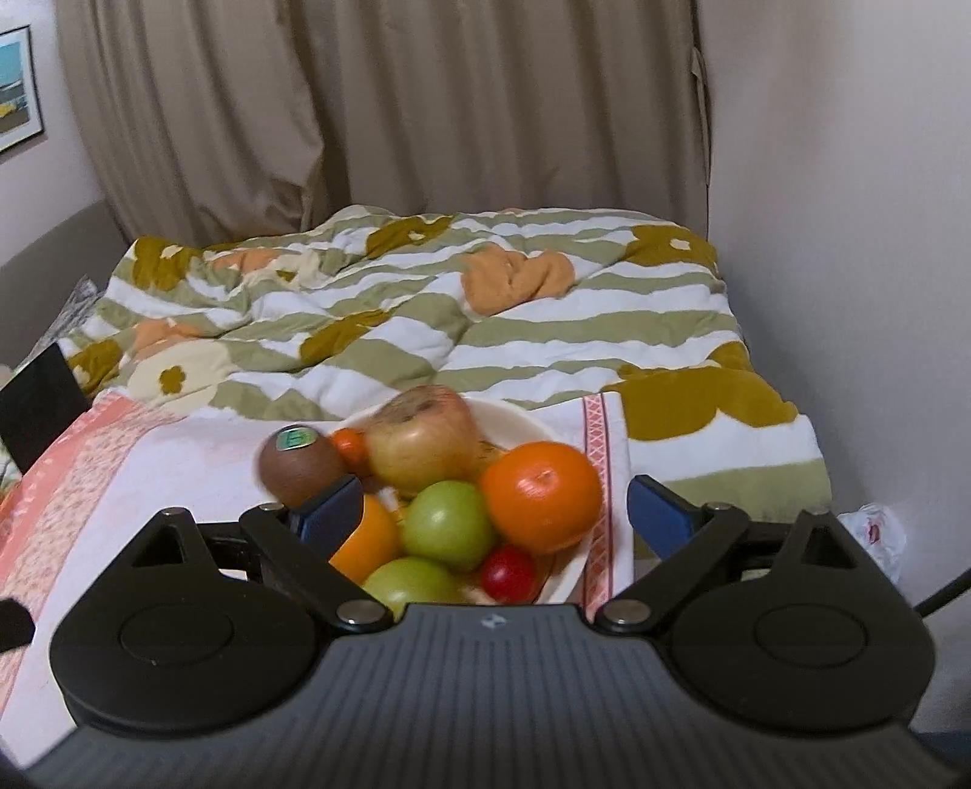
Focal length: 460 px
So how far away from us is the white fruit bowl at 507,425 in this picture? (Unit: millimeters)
Approximately 304 millimeters
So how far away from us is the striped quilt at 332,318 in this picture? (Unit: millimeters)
Approximately 854 millimeters
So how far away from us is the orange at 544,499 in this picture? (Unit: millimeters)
Approximately 208 millimeters
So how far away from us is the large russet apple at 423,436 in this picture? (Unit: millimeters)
Approximately 254 millimeters
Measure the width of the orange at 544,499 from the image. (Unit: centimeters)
Approximately 5.7 centimeters
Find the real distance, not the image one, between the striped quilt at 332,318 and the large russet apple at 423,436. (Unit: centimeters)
Approximately 67.6 centimeters
